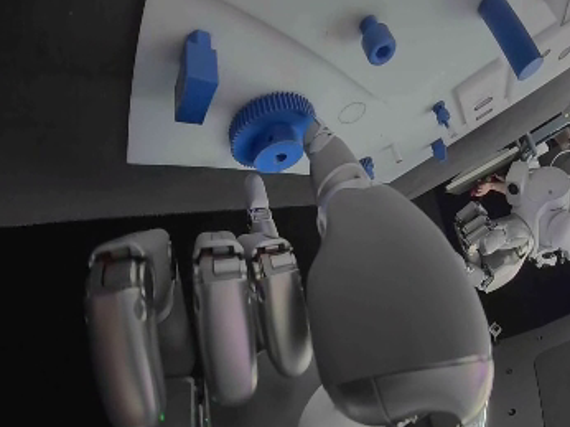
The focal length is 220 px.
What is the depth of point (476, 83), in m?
0.159
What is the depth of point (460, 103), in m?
0.186
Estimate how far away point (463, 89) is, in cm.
16.8
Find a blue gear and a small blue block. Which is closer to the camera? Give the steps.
Blue gear: pixel (270, 131), depth: about 12.8 cm
Small blue block: pixel (198, 73), depth: about 6.6 cm
Depths: 6.6 < 12.8
Closer to the camera: small blue block
